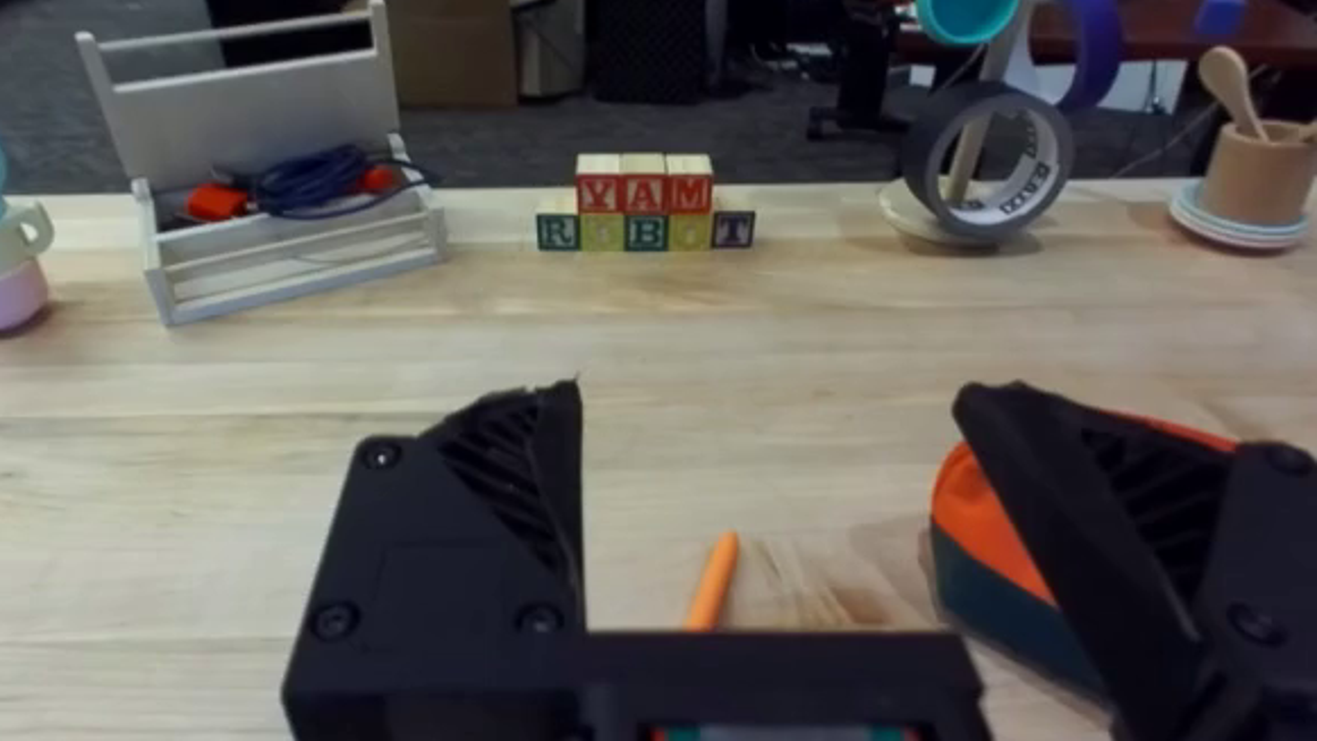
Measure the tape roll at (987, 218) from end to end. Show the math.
True size ≈ 10.1 cm
Edge pixels: (918, 119), (1053, 199)
Size in the image = √((1053 - 918)² + (199 - 119)²) = 157 px
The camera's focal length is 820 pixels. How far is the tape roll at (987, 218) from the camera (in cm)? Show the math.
Distance from the camera = focal length × true size / size in the image = 820 × 10.1 / 157 = 52.8 cm
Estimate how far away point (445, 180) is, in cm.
273.3
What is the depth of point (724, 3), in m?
3.196
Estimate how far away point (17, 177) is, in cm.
285.6
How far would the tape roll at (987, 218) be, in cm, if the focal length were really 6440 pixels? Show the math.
Distance from the camera = focal length × true size / size in the image = 6440 × 10.1 / 157 = 414.3 cm
